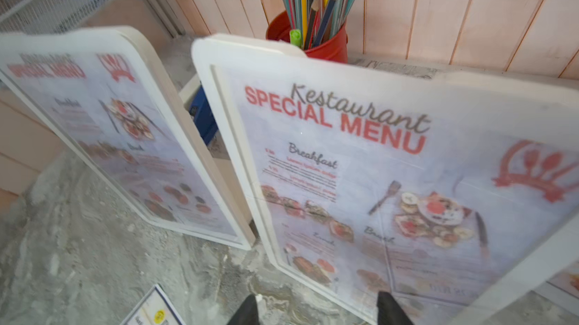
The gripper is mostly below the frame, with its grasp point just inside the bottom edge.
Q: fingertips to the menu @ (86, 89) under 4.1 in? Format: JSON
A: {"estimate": false}
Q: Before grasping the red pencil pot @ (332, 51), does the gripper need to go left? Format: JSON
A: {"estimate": false}
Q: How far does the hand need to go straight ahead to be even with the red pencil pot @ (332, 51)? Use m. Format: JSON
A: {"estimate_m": 0.229}
